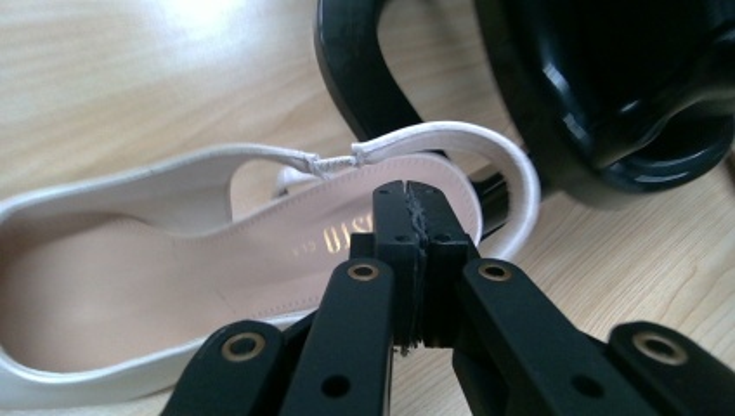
Q1. Point to the beige insole.
A1. 130,286

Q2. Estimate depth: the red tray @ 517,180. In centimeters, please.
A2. I can't find the red tray in this picture.

